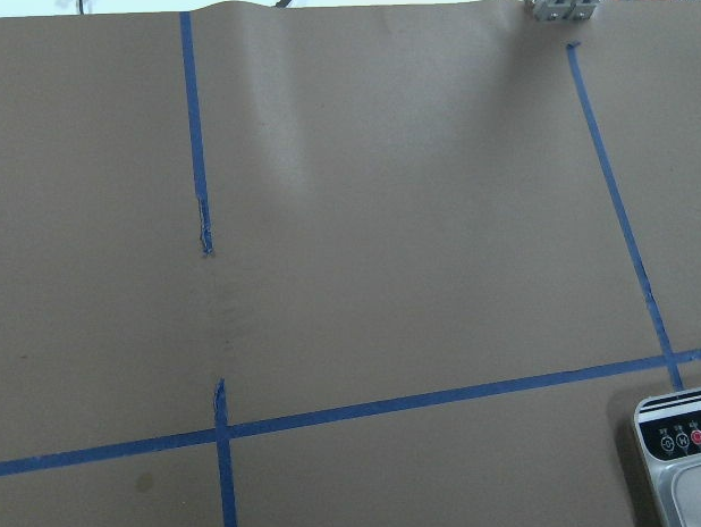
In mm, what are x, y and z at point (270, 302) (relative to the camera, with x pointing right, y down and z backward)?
(-68, 33, -449)

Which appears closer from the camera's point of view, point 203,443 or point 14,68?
point 203,443

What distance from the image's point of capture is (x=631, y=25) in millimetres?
597

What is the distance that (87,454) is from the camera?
15.54 inches

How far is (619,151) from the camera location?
54.3cm

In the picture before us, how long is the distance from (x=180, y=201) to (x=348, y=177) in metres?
0.152

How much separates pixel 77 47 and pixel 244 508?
1.435 ft

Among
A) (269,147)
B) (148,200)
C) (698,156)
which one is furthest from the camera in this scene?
(698,156)

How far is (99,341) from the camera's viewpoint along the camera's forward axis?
0.420 meters

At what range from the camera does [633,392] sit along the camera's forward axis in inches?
18.39

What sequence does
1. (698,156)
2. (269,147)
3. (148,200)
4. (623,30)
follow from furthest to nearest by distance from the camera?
(623,30)
(698,156)
(269,147)
(148,200)

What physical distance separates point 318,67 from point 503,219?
235 millimetres

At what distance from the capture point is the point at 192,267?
0.449 metres

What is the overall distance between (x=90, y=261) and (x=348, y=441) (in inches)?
10.19

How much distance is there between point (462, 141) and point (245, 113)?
211mm

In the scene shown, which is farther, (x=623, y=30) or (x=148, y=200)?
(x=623, y=30)

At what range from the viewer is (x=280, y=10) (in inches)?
21.24

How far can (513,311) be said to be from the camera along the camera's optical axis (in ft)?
1.559

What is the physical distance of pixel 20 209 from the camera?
1.456 ft

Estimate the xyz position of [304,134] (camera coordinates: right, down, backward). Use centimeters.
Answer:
(-4.3, -12.2, -50.1)

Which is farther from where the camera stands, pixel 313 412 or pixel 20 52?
pixel 20 52

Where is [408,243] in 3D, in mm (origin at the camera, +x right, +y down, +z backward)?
(53, -18, -482)

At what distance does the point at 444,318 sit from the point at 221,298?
0.633 feet
